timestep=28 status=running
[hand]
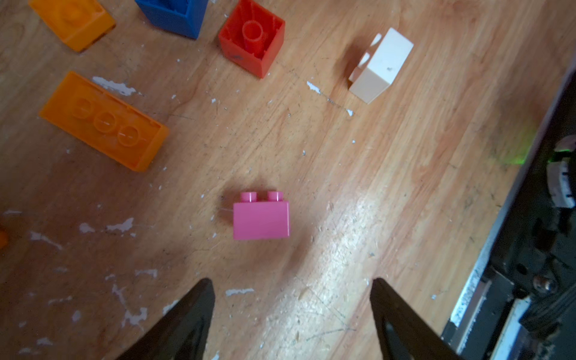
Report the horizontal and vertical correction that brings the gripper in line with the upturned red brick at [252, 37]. 1.1 inches left, then 4.1 inches up.
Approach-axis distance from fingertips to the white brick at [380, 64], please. 3.3 inches.
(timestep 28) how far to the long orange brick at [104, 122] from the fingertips 5.7 inches.
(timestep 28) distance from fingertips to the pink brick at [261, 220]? 1.5 inches.
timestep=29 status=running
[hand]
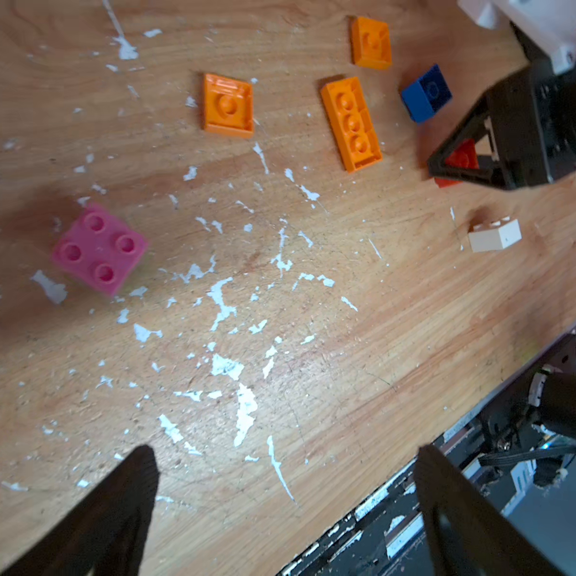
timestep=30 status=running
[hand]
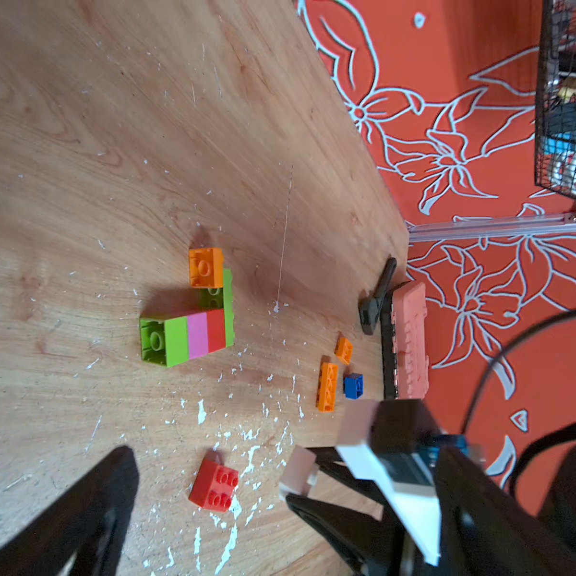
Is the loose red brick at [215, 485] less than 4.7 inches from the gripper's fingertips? No.
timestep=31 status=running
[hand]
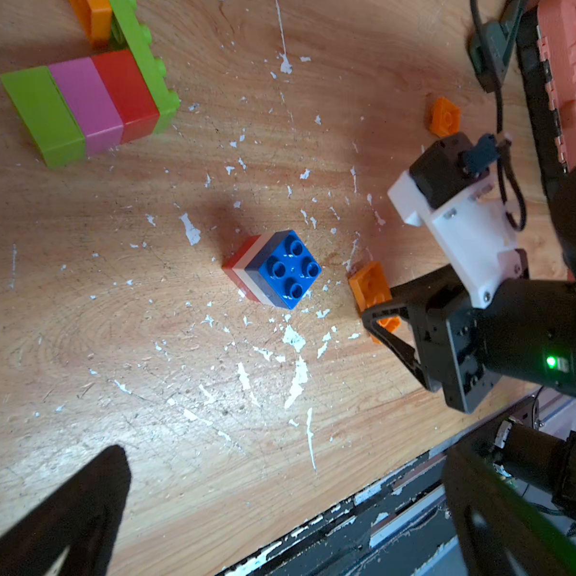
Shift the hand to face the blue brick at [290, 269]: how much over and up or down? 0.1 inches right, then 0.4 inches up.
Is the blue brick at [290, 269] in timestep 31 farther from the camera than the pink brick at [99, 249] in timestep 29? Yes.
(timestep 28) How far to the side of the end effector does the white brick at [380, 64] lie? 2.3 inches right.
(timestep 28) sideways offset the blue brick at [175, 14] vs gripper 2.8 inches left.
